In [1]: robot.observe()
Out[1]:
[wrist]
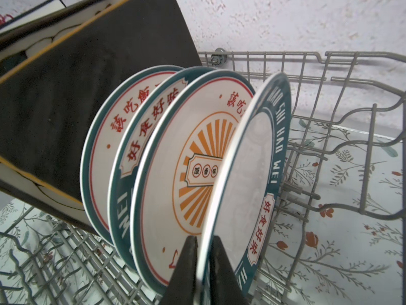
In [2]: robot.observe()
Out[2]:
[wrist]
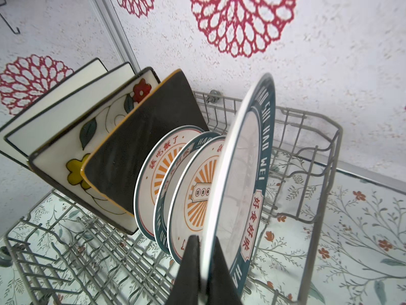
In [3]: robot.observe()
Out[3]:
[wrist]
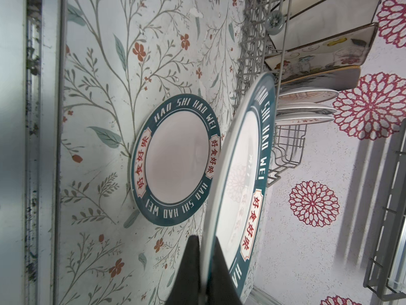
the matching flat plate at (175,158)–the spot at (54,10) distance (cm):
18.0
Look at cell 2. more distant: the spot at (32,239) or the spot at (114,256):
spot at (32,239)
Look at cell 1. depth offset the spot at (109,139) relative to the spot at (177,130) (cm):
2.1
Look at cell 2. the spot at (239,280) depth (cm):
15.4
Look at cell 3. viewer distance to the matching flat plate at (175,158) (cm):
25.0
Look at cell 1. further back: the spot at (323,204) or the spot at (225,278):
spot at (323,204)
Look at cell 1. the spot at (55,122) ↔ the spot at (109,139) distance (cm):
4.0
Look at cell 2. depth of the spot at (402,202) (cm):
29.3
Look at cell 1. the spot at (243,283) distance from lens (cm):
16.0
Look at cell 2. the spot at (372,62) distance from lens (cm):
25.1
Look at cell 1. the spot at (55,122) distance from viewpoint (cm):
12.7
